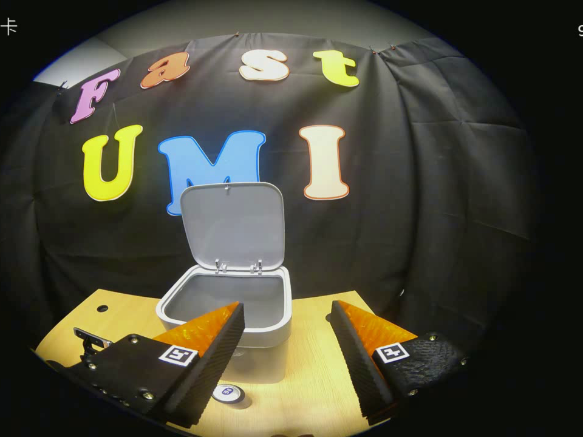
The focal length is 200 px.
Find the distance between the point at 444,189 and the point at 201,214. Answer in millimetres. I get 774 millimetres.
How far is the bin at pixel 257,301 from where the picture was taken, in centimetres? Depth: 39 centimetres.
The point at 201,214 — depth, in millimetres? Depth: 335 millimetres.
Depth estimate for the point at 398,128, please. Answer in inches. The depth is 25 inches.
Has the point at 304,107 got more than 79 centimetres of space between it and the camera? No.
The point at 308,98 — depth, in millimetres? About 561 millimetres from the camera.
